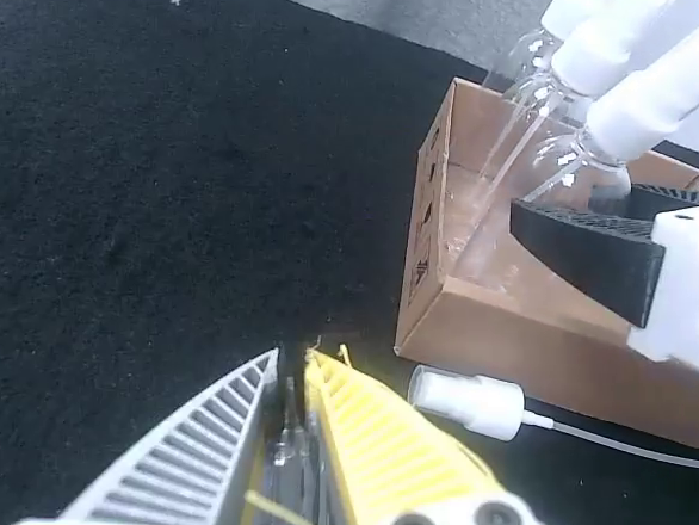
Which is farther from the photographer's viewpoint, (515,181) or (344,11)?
(344,11)

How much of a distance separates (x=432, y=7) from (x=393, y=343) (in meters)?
0.428

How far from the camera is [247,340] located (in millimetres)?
225

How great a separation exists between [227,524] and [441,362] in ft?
0.527

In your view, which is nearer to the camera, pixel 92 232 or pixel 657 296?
pixel 657 296

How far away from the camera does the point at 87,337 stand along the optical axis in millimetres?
207

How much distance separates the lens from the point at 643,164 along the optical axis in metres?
0.313

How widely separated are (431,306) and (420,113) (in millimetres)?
206

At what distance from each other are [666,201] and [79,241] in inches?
9.30

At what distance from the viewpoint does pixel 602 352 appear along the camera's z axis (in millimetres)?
210

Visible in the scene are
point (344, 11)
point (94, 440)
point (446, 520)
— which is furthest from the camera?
point (344, 11)

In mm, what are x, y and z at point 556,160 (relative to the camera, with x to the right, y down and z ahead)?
(83, -41, 218)

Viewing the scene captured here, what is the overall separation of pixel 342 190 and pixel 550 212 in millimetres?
133

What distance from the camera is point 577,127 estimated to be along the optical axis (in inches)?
8.53

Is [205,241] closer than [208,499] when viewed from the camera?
No

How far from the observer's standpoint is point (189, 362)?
8.33 inches

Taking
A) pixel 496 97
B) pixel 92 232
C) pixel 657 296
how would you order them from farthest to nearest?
pixel 496 97
pixel 92 232
pixel 657 296

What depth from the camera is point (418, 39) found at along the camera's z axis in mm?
570

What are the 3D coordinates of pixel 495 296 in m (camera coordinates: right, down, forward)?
(0.055, 0.013, 0.203)

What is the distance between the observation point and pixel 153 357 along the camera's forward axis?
0.686 ft

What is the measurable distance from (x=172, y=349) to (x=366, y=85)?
0.802 ft

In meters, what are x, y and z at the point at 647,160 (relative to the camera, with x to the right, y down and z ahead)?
(0.170, -0.058, 0.312)

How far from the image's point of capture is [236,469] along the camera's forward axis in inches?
3.68
